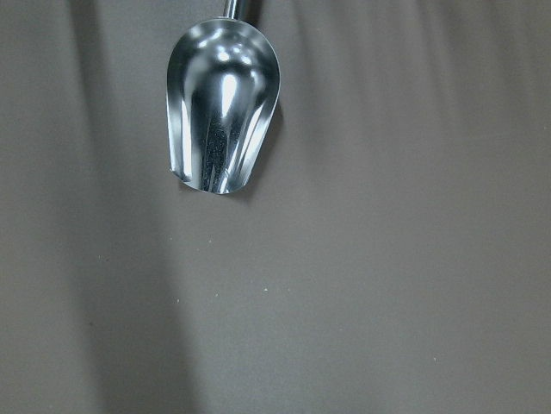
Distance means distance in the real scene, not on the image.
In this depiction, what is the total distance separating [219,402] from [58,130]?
0.29 m

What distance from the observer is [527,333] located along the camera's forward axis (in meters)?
0.40

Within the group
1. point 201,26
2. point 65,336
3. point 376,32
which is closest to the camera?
point 201,26

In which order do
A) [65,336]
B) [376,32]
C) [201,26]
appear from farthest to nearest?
[376,32]
[65,336]
[201,26]

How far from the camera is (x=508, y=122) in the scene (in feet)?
1.31

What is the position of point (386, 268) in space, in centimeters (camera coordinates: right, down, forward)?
(10.6, 6.1, 38.6)

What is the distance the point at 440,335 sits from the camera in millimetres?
389

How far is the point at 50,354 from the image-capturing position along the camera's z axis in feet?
1.18

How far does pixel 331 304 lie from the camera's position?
1.251 ft

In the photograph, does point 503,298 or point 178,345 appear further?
point 503,298

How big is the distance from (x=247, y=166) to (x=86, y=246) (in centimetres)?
16.5

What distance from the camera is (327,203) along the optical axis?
0.38m

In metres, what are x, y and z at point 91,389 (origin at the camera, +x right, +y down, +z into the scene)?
(-0.169, 0.168, 0.363)

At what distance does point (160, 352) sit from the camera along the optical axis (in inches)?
14.50

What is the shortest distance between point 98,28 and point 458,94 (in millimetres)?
351

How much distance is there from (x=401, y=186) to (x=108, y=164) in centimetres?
27.8

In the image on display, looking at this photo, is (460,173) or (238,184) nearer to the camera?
(238,184)

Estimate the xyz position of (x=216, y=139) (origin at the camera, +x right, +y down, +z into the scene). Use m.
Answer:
(-0.053, -0.059, 0.354)

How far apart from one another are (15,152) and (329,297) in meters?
0.32

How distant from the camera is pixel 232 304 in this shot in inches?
14.72

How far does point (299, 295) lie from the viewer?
1.244 ft

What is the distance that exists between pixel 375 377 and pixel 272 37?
1.119ft

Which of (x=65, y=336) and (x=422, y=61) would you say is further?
(x=422, y=61)
